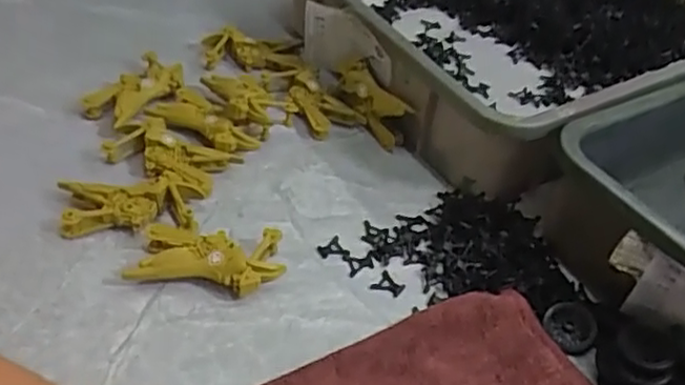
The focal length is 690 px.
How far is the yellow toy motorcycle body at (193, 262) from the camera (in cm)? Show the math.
Edge pixels: (128, 267), (282, 273)
Actual size ≈ 10.9 cm
Size in the image = √((282 - 128)² + (273 - 267)²) = 154 px
Depth = focal length · actual size / size in the image = 690 · 10.9 / 154 = 48.8 cm
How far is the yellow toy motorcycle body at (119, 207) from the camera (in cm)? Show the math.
Edge pixels: (62, 212), (162, 209)
Actual size ≈ 7.5 cm
Size in the image = √((162 - 62)² + (212 - 209)²) = 100 px
Depth = focal length · actual size / size in the image = 690 · 7.5 / 100 = 51.8 cm
